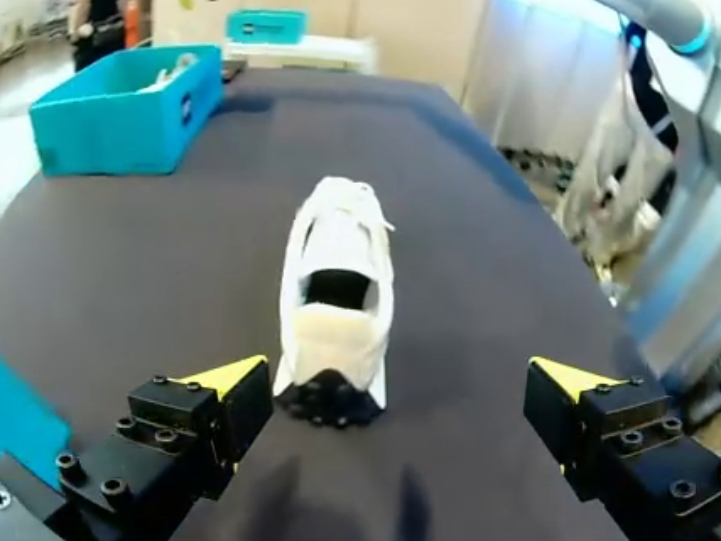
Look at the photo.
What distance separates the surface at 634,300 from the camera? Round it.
Approximately 26 inches
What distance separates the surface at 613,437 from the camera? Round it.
Approximately 2 inches
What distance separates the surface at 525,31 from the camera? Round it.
Approximately 68 inches
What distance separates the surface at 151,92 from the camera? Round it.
Approximately 16 inches
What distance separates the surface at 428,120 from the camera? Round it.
Approximately 31 inches
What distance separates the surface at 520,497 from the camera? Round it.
Approximately 9 inches
